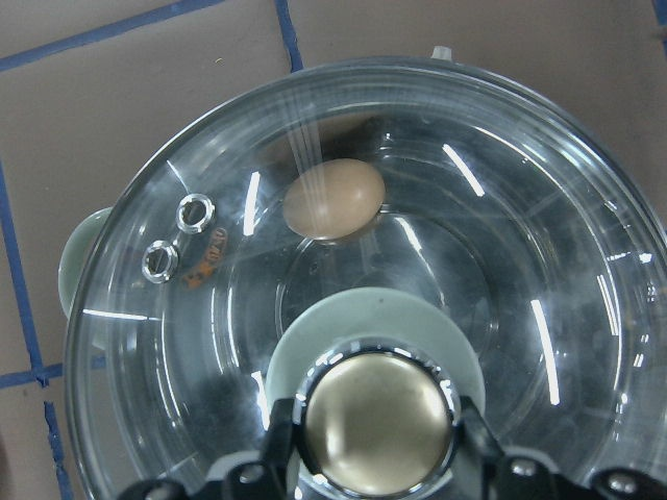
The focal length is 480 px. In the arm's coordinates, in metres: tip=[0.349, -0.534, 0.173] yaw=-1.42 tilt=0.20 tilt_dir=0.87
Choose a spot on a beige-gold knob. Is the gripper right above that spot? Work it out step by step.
Beige-gold knob: at (378, 424)
Going straight down, the gripper lands at: (372, 428)
Offset right in the image ≈ 0.003 m
Offset up in the image ≈ 0.009 m
Image right, in the arm's axes = (cos(yaw), sin(yaw)) = (cos(-1.42), sin(-1.42)) = (0.150, -0.989)
Image up, in the arm's axes = (-sin(yaw), cos(yaw)) = (0.989, 0.150)
Move = offset right · image right + offset up · image up = 0.003 · (0.150, -0.989) + 0.009 · (0.989, 0.150) = (0.009, -0.002) m
Target = tip + move = (0.349, -0.534) + (0.009, -0.002) = (0.358, -0.536) m
Length of the move = √(0.009² + (-0.002)²) = 0.009 m
Lined up (within 0.02 m)? 0.009 < 0.02, so yes
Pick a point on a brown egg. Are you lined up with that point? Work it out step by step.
Brown egg: at (337, 197)
Going straight down, the gripper lands at: (372, 428)
Offset right in the image ≈ -0.023 m
Offset up in the image ≈ 0.094 m
Image right, in the arm's axes = (cos(yaw), sin(yaw)) = (cos(-1.42), sin(-1.42)) = (0.150, -0.989)
Image up, in the arm's axes = (-sin(yaw), cos(yaw)) = (0.989, 0.150)
Move = offset right · image right + offset up · image up = -0.023 · (0.150, -0.989) + 0.094 · (0.989, 0.150) = (0.090, 0.037) m
Target = tip + move = (0.349, -0.534) + (0.090, 0.037) = (0.439, -0.497) m
Length of the move = √(0.090² + 0.037²) = 0.097 m
Lined up (within 0.02 m)? 0.097 ≥ 0.02, so no
